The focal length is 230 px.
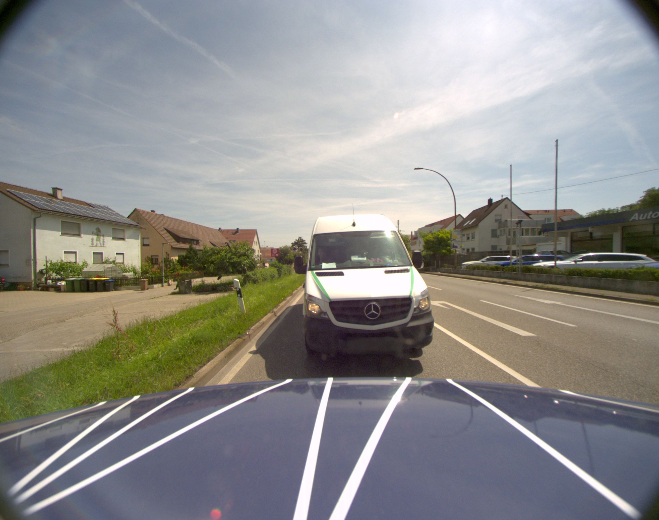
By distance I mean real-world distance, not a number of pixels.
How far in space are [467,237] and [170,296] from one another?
4796 cm

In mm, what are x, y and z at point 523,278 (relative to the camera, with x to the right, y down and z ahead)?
(10732, 910, 12890)

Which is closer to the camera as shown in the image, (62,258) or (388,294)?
(388,294)

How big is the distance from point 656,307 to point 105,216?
39.4 metres

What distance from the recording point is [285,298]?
8930mm

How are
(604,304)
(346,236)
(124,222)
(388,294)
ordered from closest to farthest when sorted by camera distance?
(388,294) < (346,236) < (604,304) < (124,222)

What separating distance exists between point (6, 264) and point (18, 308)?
11.7 m

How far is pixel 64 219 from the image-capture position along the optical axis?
21.2 meters

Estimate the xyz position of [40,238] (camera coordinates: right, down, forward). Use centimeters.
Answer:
(-2441, -200, 1943)

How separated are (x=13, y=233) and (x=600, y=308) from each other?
36.4m

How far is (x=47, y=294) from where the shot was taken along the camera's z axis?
17880mm

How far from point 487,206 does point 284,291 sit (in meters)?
48.7

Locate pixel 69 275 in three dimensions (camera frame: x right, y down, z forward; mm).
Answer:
(-23318, 1135, 20637)

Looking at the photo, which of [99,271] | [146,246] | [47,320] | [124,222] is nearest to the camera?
[47,320]

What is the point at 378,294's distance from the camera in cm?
319

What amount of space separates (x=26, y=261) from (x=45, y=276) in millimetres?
1586

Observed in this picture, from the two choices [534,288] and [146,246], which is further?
[146,246]

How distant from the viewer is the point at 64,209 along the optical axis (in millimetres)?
21838

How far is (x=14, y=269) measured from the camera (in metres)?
19.0

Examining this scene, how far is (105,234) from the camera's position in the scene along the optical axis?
82.1ft

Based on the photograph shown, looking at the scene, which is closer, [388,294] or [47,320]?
[388,294]

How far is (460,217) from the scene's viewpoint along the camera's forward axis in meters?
61.6

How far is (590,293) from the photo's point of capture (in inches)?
358
